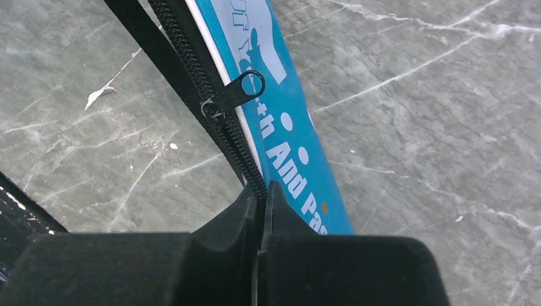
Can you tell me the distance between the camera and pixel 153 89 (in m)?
0.260

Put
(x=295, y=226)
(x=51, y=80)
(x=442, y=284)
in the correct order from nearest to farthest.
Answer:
(x=442, y=284) < (x=295, y=226) < (x=51, y=80)

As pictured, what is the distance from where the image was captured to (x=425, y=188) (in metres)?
0.272

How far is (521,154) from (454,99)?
0.089 meters

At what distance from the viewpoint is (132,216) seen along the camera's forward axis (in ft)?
0.882

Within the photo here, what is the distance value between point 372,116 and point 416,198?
0.092 meters

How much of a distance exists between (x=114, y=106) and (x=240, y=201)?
0.214 metres

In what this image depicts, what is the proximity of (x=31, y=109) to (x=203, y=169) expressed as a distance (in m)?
0.171

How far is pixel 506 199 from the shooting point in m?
0.275

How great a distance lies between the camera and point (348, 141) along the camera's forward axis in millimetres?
267

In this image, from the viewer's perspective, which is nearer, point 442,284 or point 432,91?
point 442,284

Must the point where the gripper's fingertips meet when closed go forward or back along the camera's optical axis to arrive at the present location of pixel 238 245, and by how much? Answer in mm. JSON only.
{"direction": "back", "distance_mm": 84}

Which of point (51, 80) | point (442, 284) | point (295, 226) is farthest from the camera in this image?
point (51, 80)

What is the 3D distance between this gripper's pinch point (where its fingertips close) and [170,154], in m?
0.150

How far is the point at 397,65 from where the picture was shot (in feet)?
0.861

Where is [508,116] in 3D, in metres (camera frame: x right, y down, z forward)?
(0.229, -0.034, 0.268)

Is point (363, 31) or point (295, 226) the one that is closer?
point (295, 226)

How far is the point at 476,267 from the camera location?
28.0cm

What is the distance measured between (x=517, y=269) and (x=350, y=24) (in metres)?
0.300

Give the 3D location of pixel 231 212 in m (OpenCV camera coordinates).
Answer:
(-0.015, 0.021, 0.096)

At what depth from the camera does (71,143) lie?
0.860 feet

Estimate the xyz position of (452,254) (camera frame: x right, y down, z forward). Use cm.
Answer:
(18.0, 10.4, 27.8)

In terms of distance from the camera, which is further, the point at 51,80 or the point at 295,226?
the point at 51,80

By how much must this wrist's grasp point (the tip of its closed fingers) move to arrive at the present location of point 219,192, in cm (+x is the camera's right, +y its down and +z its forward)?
(-4.9, 2.1, 11.9)

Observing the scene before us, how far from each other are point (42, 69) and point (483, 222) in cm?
45.3

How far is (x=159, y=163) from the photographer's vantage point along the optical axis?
0.870ft

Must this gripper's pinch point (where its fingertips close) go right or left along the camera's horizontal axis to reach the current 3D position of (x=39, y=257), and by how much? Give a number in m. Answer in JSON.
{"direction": "left", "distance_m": 0.021}
